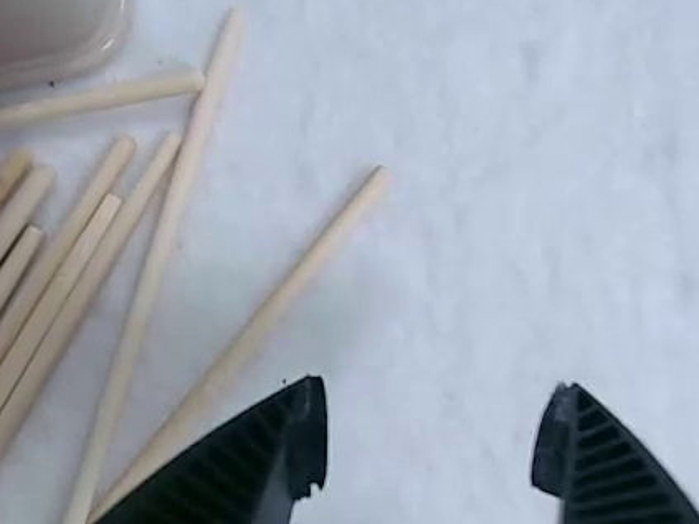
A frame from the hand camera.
Q: Relative to the camera, is the surface at x=585, y=463 farther off than the surface at x=486, y=17? (Y/N)
A: N
Q: Tell me how far into the scene the surface at x=204, y=466 sits, measured from the camera. [meters] Reply in plain English.
A: Its depth is about 0.107 meters.
Q: Give me the range from the camera to the surface at x=250, y=90. [meters] Reply in plain English.
A: About 0.212 meters from the camera.
